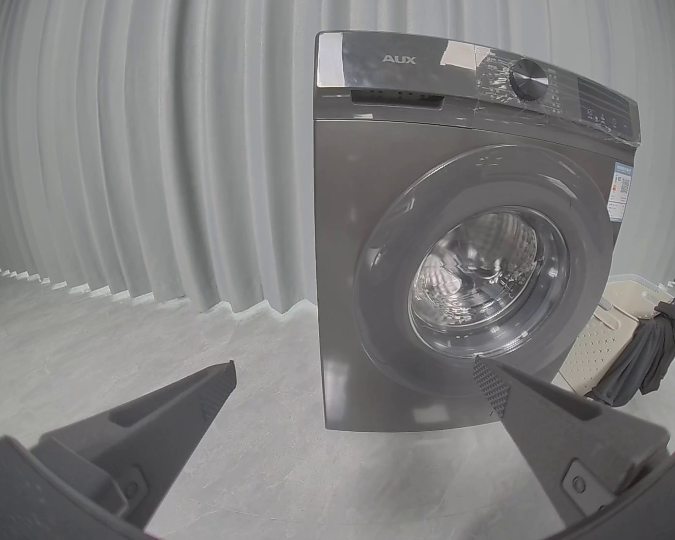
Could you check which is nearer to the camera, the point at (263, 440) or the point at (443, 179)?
The point at (443, 179)
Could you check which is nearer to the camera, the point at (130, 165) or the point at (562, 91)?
The point at (562, 91)
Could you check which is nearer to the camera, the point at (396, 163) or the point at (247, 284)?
The point at (396, 163)
